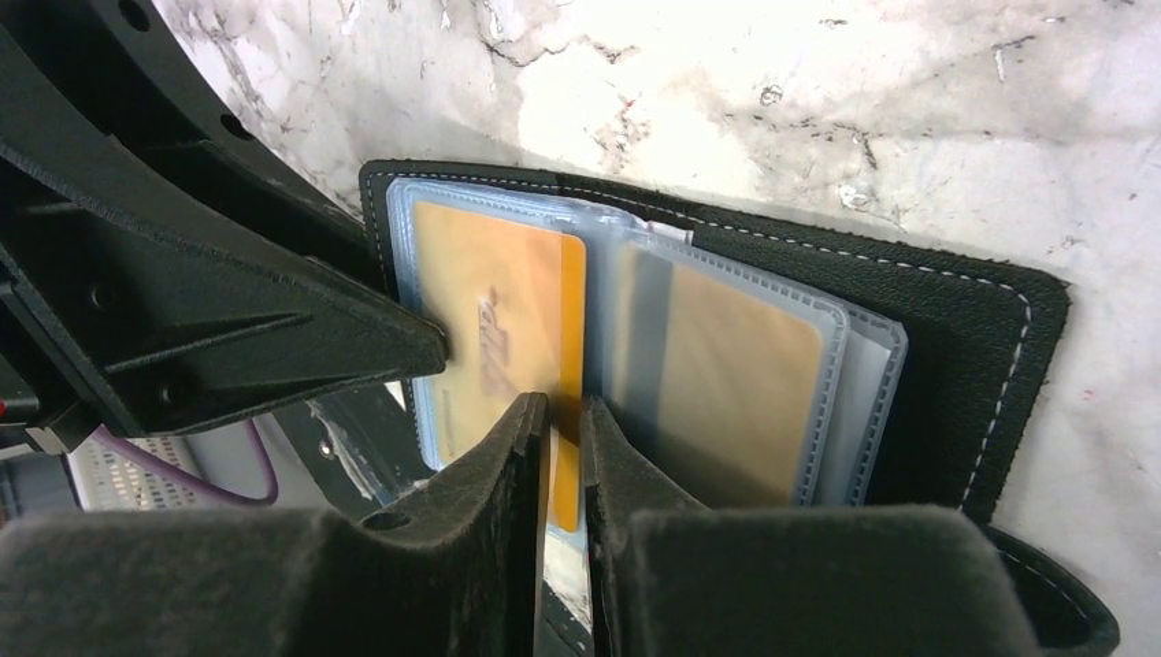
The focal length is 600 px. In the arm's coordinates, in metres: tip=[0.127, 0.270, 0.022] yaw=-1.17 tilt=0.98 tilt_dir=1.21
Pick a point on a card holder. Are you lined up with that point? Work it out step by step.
Card holder: at (980, 308)
Where the gripper would land if it went straight down: (592, 397)
Offset right in the image ~ 0.083 m
Offset up in the image ~ 0.038 m
Image right, in the arm's axes = (cos(yaw), sin(yaw)) = (cos(-1.17), sin(-1.17)) = (0.390, -0.921)
Image up, in the arm's axes = (-sin(yaw), cos(yaw)) = (0.921, 0.390)
Move = offset right * image right + offset up * image up = 0.083 * (0.390, -0.921) + 0.038 * (0.921, 0.390) = (0.067, -0.062) m
Goal = tip + move = (0.127, 0.270) + (0.067, -0.062) = (0.194, 0.208) m
Distance to move = sqrt(0.067**2 + (-0.062)**2) = 0.091 m
Lined up (within 0.02 m)? 0.091 >= 0.02, so no
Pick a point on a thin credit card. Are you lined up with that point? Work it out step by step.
Thin credit card: at (497, 267)
Where the gripper would land if it went straight down: (592, 397)
Offset right in the image ~ -0.013 m
Offset up in the image ~ 0.035 m
Image right, in the arm's axes = (cos(yaw), sin(yaw)) = (cos(-1.17), sin(-1.17)) = (0.390, -0.921)
Image up, in the arm's axes = (-sin(yaw), cos(yaw)) = (0.921, 0.390)
Move = offset right * image right + offset up * image up = -0.013 * (0.390, -0.921) + 0.035 * (0.921, 0.390) = (0.027, 0.026) m
Goal = tip + move = (0.127, 0.270) + (0.027, 0.026) = (0.154, 0.296) m
Distance to move = sqrt(0.027**2 + 0.026**2) = 0.037 m
Lined up (within 0.02 m)? 0.037 >= 0.02, so no
